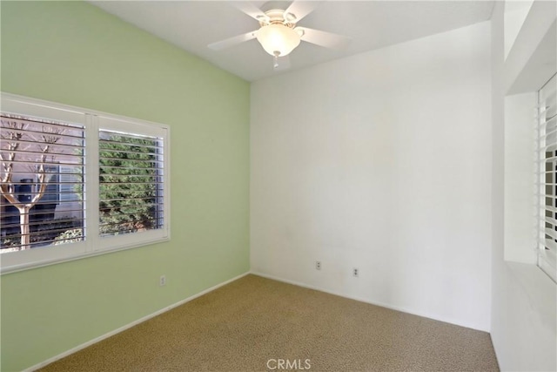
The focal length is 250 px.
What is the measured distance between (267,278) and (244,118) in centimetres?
243

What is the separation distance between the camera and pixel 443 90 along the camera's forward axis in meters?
2.55

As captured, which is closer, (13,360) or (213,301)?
(13,360)

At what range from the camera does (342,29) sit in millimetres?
2518

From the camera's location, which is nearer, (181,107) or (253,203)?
(181,107)

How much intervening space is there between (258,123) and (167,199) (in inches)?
70.2

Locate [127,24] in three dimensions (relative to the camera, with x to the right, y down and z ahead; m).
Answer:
(-1.46, -1.55, 2.44)

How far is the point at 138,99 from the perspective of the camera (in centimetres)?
255

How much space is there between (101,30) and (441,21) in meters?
3.12

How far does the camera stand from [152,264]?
106 inches

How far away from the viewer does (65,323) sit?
2.05m

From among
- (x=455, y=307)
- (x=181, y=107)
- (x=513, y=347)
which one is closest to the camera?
(x=513, y=347)

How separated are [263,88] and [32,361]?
3734mm

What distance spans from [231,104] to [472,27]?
282 centimetres

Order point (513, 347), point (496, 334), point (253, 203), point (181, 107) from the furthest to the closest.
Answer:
point (253, 203)
point (181, 107)
point (496, 334)
point (513, 347)

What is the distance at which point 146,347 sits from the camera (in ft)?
7.14

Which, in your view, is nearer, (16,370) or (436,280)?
(16,370)

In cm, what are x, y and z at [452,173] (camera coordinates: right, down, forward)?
(173, -12, 251)

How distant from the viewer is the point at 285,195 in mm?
3607

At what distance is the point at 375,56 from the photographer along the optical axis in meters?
2.92

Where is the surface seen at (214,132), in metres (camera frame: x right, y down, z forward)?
(-0.86, -0.71, 3.38)

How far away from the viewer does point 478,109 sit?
94.3 inches

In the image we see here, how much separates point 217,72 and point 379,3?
6.86ft
